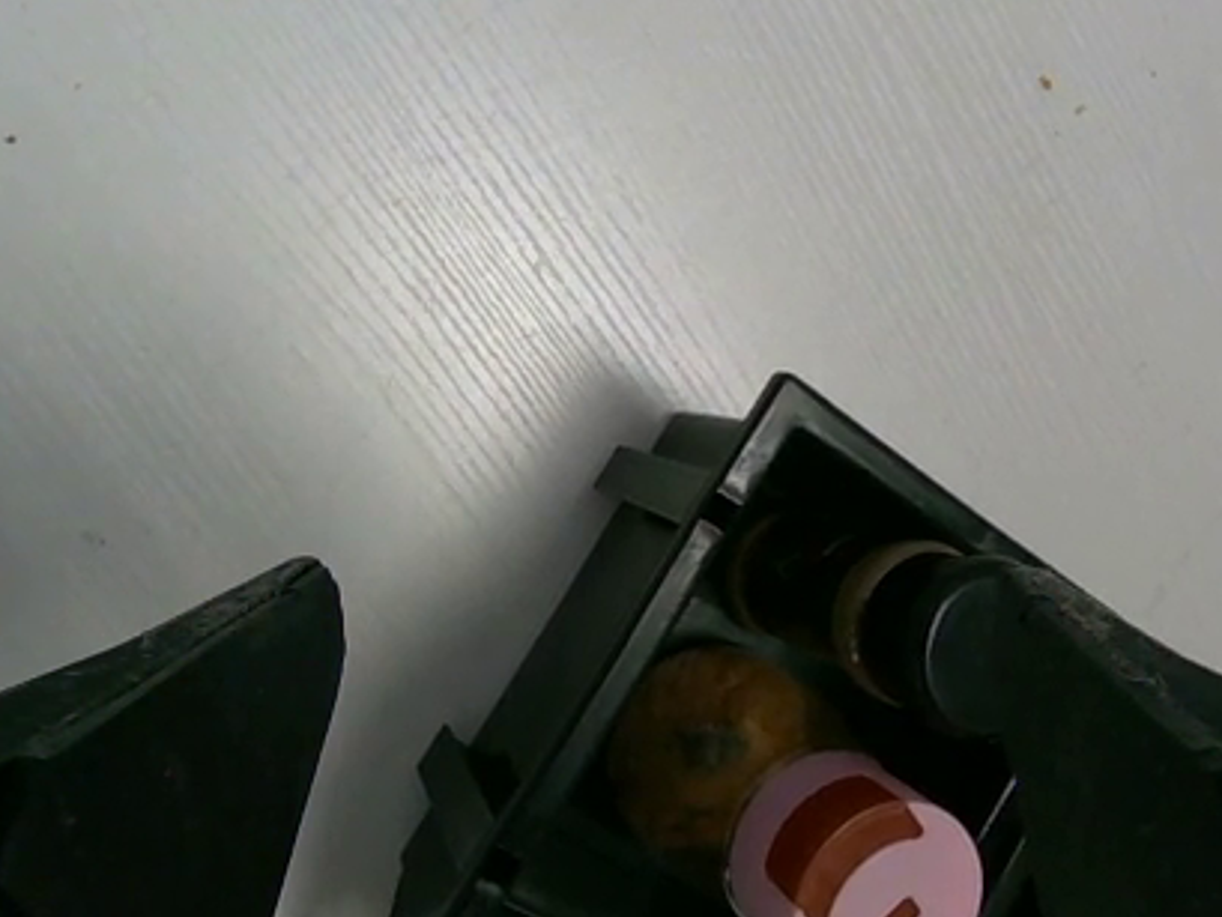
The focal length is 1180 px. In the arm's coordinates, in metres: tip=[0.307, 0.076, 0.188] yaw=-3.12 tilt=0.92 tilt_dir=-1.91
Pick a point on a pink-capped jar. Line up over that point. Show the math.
Pink-capped jar: pixel (853, 882)
Spot straight below the gripper: (408, 491)
Offset right in the image ≈ 0.070 m
Offset up in the image ≈ -0.077 m
Image right, in the arm's axes = (cos(yaw), sin(yaw)) = (cos(-3.12), sin(-3.12)) = (-1.000, -0.022)
Image up, in the arm's axes = (-sin(yaw), cos(yaw)) = (0.022, -1.000)
Move = offset right × image right + offset up × image up = 0.070 × (-1.000, -0.022) + (-0.077) × (0.022, -1.000) = (-0.072, 0.075) m
Target = tip + move = (0.307, 0.076) + (-0.072, 0.075) = (0.235, 0.151) m
Length of the move = √((-0.072)² + 0.075²) = 0.104 m
Already lined up (within 0.02 m)? 0.104 ≥ 0.02, so no
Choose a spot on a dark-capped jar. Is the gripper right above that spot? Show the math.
Dark-capped jar: pixel (891, 595)
Spot straight below the gripper: (408, 491)
Offset right in the image ≈ 0.090 m
Offset up in the image ≈ -0.020 m
Image right, in the arm's axes = (cos(yaw), sin(yaw)) = (cos(-3.12), sin(-3.12)) = (-1.000, -0.022)
Image up, in the arm's axes = (-sin(yaw), cos(yaw)) = (0.022, -1.000)
Move = offset right × image right + offset up × image up = 0.090 × (-1.000, -0.022) + (-0.020) × (0.022, -1.000) = (-0.090, 0.018) m
Target = tip + move = (0.307, 0.076) + (-0.090, 0.018) = (0.217, 0.094) m
Length of the move = √((-0.090)² + 0.018²) = 0.092 m
Lined up (within 0.02 m)? 0.092 ≥ 0.02, so no
